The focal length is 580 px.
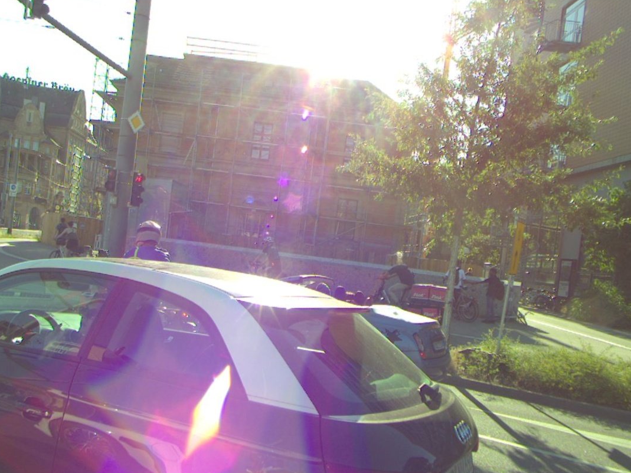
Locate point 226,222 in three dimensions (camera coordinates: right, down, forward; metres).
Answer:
(-5.74, -0.84, 36.79)

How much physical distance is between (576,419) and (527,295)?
93.0 feet

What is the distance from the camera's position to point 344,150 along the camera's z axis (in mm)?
39388

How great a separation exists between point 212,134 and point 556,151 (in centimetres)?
3095

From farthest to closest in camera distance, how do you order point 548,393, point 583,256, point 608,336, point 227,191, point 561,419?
point 227,191, point 583,256, point 608,336, point 548,393, point 561,419

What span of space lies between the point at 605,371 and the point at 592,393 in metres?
0.40

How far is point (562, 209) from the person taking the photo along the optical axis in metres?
9.54

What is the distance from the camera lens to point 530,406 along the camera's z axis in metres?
8.57

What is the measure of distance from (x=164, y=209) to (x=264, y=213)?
50.5ft

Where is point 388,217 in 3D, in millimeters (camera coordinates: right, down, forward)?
(4710, -1180, 39417)

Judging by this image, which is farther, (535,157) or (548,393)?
(535,157)

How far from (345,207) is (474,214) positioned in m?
31.7

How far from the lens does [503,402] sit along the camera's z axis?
28.1 feet

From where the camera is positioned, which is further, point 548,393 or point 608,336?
point 608,336

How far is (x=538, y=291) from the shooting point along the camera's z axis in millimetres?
38206

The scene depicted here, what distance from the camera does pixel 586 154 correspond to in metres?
10.8

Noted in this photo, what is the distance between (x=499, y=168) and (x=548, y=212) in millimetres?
1885

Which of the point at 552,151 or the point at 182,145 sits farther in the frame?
the point at 182,145

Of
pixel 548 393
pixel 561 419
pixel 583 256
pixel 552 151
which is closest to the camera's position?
pixel 561 419

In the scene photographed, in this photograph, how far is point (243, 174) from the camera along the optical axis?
3682 centimetres

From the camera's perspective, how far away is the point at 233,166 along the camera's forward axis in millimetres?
37227

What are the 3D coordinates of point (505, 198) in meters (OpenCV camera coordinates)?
(2.95, -0.56, 9.55)

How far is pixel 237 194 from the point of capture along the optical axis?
3777 cm
